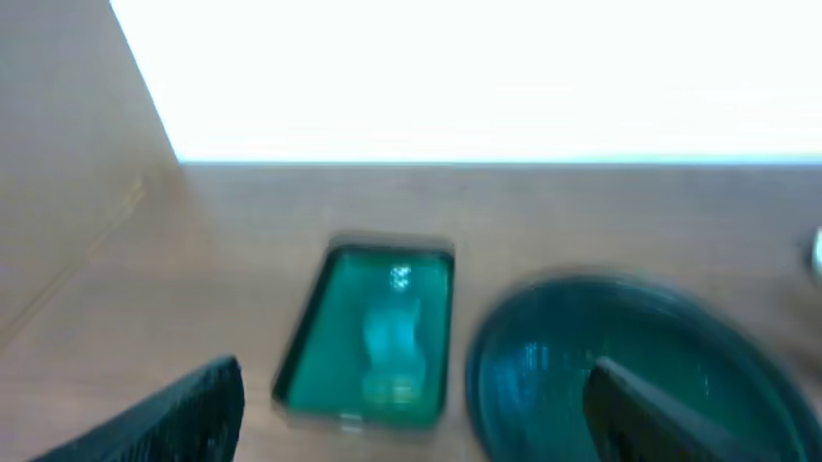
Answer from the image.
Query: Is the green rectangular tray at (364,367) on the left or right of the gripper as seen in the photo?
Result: Left
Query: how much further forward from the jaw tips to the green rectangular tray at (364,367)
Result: Roughly 30.9 cm
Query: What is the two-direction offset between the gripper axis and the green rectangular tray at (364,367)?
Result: Left by 6.1 cm, then down by 29.8 cm
